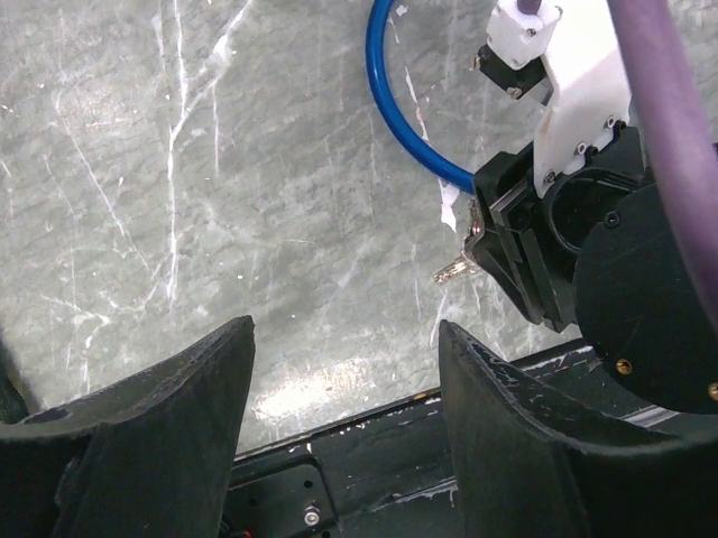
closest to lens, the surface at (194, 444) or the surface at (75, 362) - The surface at (194, 444).
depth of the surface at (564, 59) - 170 millimetres.
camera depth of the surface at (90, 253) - 320 millimetres.
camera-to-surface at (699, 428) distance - 356 millimetres.
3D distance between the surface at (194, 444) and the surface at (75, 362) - 279 millimetres.
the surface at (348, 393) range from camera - 341 millimetres.
